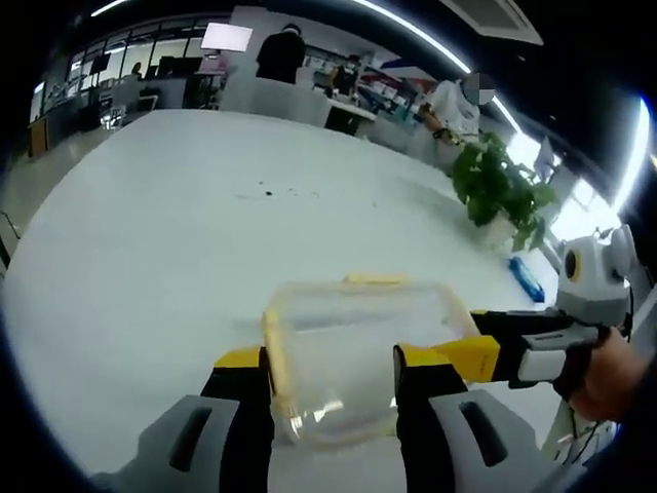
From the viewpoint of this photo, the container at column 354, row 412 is 0.13 meters away.
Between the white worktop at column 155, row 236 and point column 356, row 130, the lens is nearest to the white worktop at column 155, row 236.
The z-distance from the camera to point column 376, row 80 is 3.96 meters.
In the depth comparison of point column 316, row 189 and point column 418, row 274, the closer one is point column 418, row 274.
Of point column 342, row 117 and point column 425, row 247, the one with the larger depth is point column 342, row 117.
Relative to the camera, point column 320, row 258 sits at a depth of 0.27 meters.
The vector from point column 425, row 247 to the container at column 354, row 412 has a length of 0.32 meters.
